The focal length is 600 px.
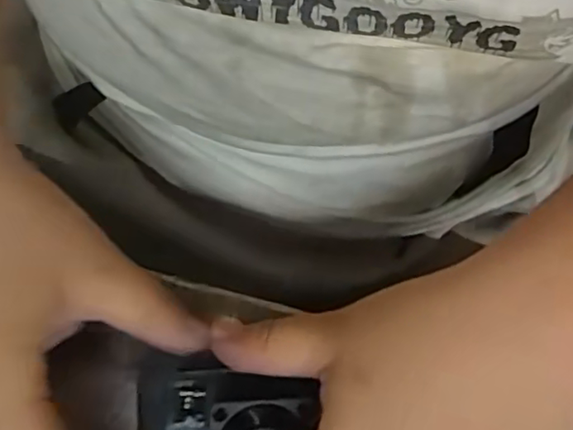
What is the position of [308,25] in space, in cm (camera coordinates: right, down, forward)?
(0.9, -7.5, 22.4)

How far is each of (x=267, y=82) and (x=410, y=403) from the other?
13.8 cm

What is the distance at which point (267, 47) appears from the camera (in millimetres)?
244

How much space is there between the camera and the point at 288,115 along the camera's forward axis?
0.272 metres

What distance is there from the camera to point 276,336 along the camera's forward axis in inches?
9.79

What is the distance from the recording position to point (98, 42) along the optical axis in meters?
0.286

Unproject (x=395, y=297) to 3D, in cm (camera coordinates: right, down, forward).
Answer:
(4.2, 2.9, 23.1)

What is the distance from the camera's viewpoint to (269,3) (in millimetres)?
218

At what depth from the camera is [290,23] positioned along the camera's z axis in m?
0.225

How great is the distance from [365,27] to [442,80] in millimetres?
51

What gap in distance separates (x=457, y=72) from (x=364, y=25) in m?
0.054

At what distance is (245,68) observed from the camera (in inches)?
10.04

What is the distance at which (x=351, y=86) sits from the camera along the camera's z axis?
0.252m

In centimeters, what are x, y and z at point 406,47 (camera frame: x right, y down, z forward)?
(4.9, -6.9, 23.2)

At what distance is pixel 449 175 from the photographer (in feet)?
1.141

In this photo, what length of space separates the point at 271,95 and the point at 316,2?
6.1cm
